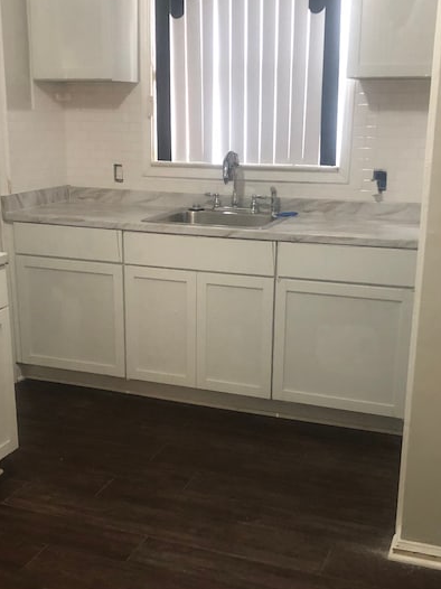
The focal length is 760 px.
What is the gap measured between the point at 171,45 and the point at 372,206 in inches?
55.0

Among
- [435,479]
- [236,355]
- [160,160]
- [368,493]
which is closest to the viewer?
[435,479]

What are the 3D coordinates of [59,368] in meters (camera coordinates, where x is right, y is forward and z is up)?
(-0.87, 4.11, -0.41)

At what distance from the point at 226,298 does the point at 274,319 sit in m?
0.26

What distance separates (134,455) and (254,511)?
0.68 metres

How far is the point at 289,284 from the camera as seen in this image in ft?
11.5

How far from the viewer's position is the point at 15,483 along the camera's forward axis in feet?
9.88

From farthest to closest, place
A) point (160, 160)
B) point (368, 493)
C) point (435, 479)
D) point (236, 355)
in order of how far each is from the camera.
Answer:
point (160, 160) > point (236, 355) > point (368, 493) > point (435, 479)

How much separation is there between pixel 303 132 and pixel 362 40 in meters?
0.66

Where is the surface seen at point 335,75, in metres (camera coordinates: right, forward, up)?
(0.57, 3.88, 1.09)

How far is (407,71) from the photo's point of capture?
3.42 m

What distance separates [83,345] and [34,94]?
1383 mm

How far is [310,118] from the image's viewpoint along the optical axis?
397 centimetres

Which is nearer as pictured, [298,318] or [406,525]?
[406,525]

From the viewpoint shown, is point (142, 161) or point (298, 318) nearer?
point (298, 318)

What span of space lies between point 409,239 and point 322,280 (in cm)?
41

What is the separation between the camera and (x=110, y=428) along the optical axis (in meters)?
3.56

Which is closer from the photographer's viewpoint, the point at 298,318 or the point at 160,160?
the point at 298,318

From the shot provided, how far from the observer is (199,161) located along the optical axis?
4230mm

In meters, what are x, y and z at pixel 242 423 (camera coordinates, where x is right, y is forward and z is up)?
(0.10, 3.66, -0.62)

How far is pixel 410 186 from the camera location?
381 centimetres

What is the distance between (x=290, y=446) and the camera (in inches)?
134

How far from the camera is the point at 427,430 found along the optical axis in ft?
8.13
